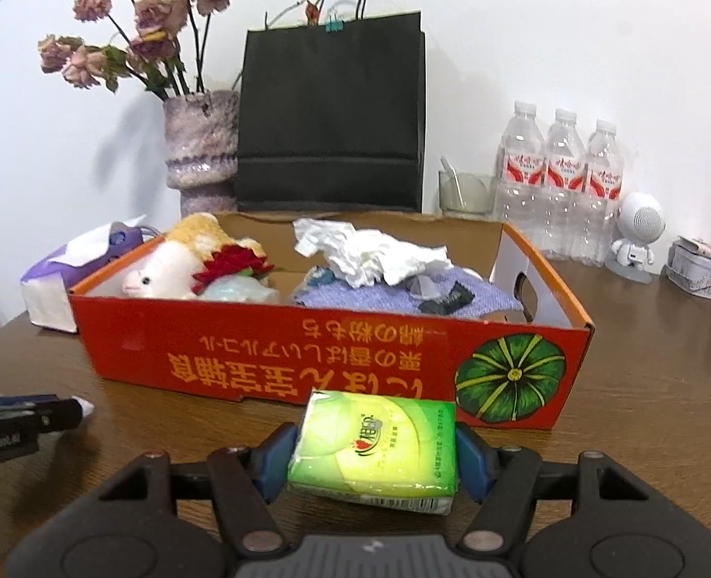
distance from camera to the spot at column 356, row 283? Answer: The spot at column 356, row 283 lies at roughly 244 millimeters from the camera.
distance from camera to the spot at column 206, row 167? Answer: The spot at column 206, row 167 lies at roughly 514 millimeters from the camera.
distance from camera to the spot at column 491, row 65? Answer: The spot at column 491, row 65 lies at roughly 468 millimeters from the camera.
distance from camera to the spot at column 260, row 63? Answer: The spot at column 260, row 63 lies at roughly 448 millimeters from the camera.
